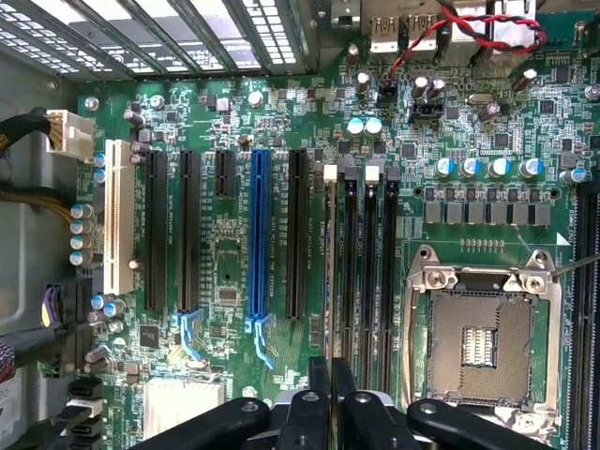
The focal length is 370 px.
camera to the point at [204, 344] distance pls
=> 21.2cm
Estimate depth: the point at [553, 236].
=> 18.4cm
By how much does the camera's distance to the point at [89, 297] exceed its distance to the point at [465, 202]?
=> 3.0cm
